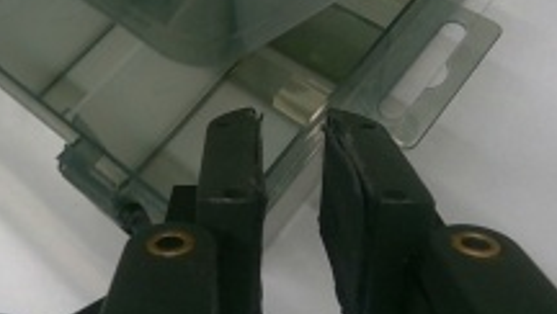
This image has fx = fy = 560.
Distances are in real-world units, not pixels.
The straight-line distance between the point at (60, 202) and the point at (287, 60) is 0.084 m.
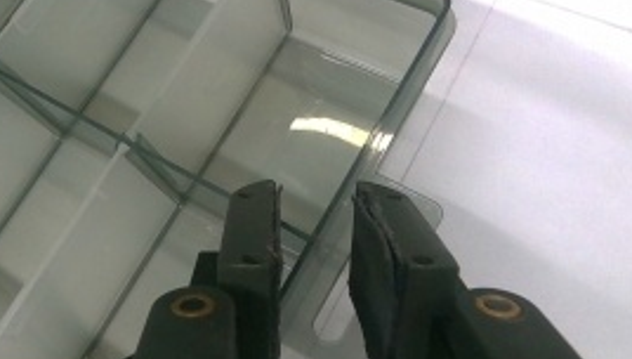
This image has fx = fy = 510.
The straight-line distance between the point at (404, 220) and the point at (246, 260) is 0.029 m.
